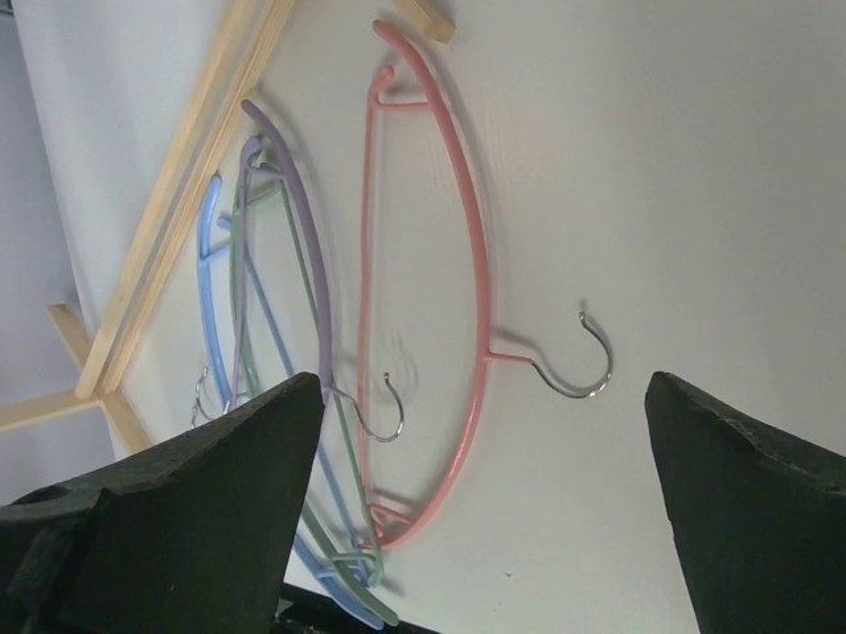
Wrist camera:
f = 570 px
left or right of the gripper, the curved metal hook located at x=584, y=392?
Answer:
right
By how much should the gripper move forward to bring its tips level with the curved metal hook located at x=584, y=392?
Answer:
about 10.6 centimeters
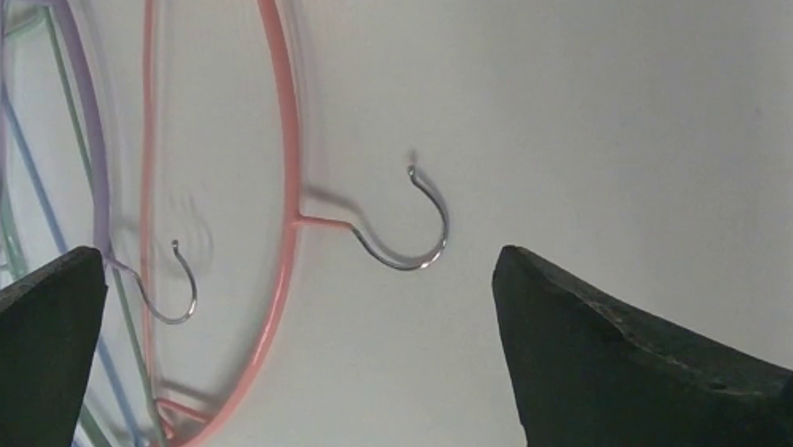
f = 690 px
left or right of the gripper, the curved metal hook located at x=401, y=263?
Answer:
right
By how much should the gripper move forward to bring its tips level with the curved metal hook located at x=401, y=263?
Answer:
about 11.0 centimeters
